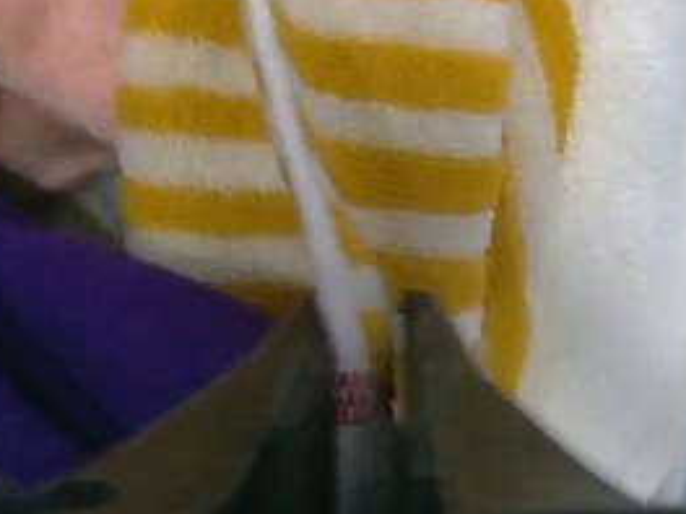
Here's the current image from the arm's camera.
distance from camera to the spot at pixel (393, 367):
6 in
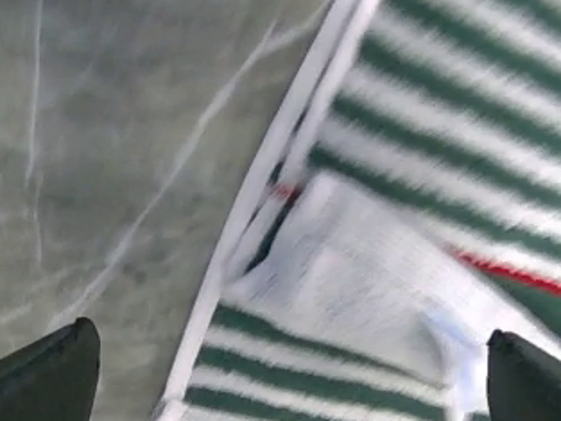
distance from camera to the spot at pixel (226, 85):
8 in
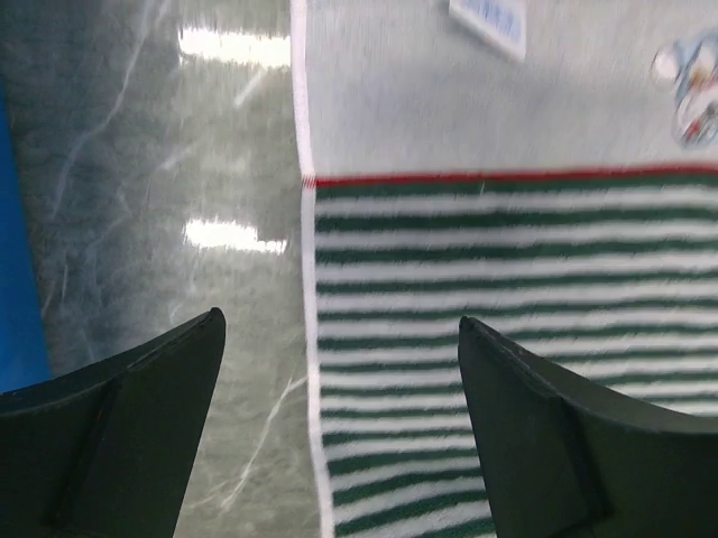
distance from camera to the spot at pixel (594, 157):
8 in
